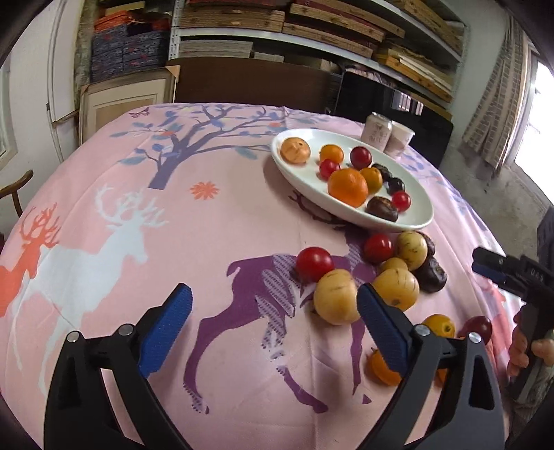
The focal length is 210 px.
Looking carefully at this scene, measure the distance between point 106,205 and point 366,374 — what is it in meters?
0.293

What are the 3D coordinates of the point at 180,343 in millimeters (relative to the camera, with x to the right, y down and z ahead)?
(-62, 77, 117)

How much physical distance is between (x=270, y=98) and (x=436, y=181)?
3.056ft

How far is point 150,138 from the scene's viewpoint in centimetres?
31.3

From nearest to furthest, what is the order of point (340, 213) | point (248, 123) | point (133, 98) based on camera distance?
point (340, 213) → point (248, 123) → point (133, 98)

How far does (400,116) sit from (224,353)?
1414 mm

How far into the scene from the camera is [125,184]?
0.214 metres

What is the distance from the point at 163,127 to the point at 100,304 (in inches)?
14.45

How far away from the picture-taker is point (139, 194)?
208mm

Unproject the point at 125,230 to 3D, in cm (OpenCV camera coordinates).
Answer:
(-14.3, 0.2, 17.0)

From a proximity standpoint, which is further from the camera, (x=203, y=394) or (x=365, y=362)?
(x=365, y=362)

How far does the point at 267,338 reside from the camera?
133 mm

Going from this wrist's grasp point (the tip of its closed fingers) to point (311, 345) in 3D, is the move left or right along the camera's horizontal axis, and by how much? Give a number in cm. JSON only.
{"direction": "right", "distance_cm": 2.7}

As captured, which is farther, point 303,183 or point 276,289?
point 303,183

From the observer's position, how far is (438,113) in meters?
0.991

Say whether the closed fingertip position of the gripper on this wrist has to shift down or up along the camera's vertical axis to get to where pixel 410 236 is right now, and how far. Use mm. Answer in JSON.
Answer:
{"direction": "up", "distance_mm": 26}

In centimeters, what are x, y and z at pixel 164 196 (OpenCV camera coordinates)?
(-12.2, -3.5, 21.4)

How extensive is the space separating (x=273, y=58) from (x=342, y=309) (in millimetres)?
1239

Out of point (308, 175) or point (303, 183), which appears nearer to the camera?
point (303, 183)

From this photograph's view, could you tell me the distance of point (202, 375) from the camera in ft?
0.347

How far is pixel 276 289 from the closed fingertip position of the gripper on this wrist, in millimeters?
36

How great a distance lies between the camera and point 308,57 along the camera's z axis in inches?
36.68

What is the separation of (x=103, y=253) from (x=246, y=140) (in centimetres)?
28.8

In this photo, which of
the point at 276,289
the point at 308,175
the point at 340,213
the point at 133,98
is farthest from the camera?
the point at 133,98

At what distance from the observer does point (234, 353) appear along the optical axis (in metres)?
0.121

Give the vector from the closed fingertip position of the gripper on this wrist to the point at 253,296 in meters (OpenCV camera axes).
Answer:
(-0.015, 0.017, 0.025)

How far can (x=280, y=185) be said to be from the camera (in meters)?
0.264
